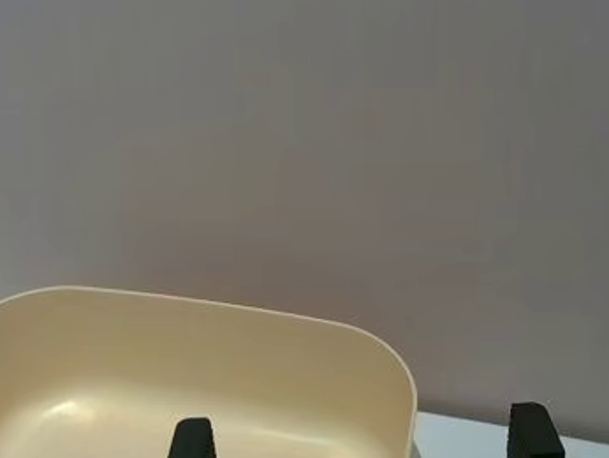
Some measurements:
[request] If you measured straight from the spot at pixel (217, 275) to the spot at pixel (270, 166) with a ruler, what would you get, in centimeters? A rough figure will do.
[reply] ~9 cm.
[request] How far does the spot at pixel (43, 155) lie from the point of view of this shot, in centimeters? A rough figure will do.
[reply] ~39 cm.
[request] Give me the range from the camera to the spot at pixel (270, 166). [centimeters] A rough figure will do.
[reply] ~36 cm.
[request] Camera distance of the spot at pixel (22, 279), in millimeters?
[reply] ~456 mm.
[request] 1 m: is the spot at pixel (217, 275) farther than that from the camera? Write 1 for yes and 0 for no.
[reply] 0
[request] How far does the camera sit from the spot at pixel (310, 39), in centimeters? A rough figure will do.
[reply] ~31 cm.
